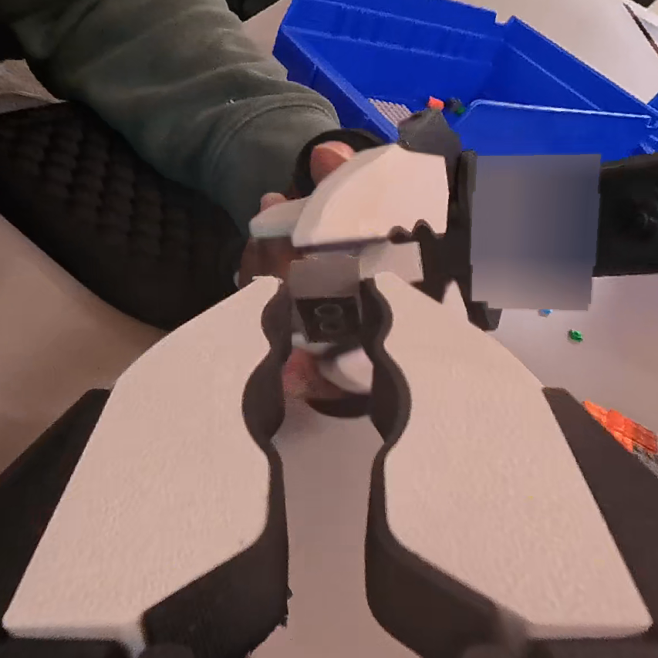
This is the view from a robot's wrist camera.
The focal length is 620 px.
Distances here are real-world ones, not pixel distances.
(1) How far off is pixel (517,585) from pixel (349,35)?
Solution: 58.0 centimetres
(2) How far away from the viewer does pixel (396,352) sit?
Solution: 10.2 centimetres
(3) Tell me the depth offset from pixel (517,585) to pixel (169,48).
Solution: 28.8 centimetres
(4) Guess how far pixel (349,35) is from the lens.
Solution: 56.5 centimetres
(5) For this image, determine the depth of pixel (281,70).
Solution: 37.0 centimetres
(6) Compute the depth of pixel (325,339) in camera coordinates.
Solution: 14.4 centimetres
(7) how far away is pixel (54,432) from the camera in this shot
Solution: 8.7 centimetres
